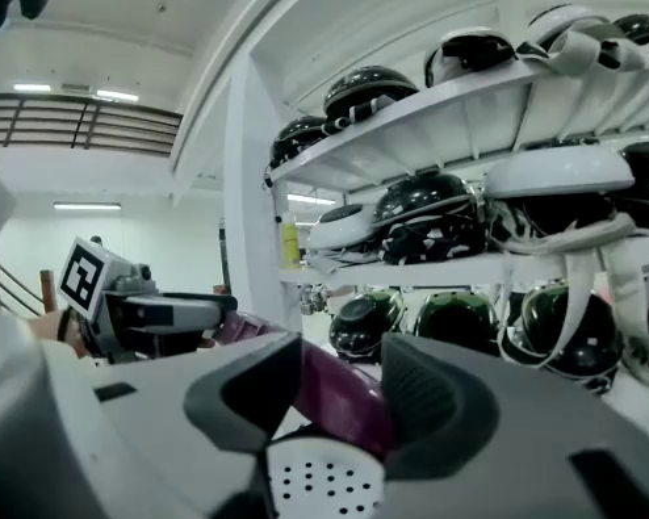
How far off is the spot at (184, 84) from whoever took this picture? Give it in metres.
2.604 m

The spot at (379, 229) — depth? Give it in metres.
0.597 m

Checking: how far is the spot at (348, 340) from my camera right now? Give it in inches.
30.9 in

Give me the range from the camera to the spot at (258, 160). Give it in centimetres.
81.5 cm

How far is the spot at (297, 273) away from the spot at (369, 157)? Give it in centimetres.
53.5 cm

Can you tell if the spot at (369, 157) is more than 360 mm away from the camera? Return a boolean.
true

